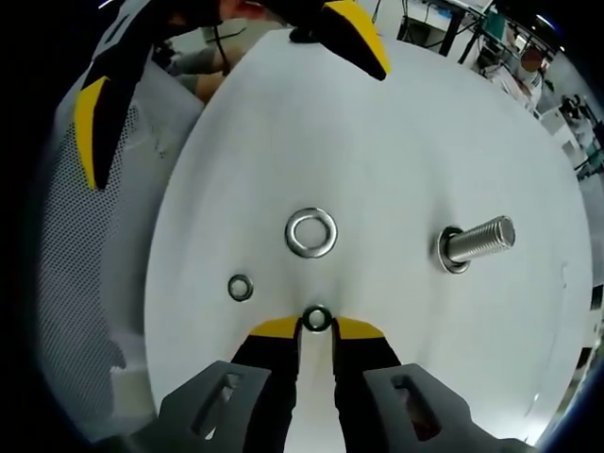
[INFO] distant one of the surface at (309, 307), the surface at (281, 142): surface at (281, 142)
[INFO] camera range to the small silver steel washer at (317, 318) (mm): 121
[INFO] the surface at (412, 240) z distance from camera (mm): 132
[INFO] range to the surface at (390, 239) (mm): 133
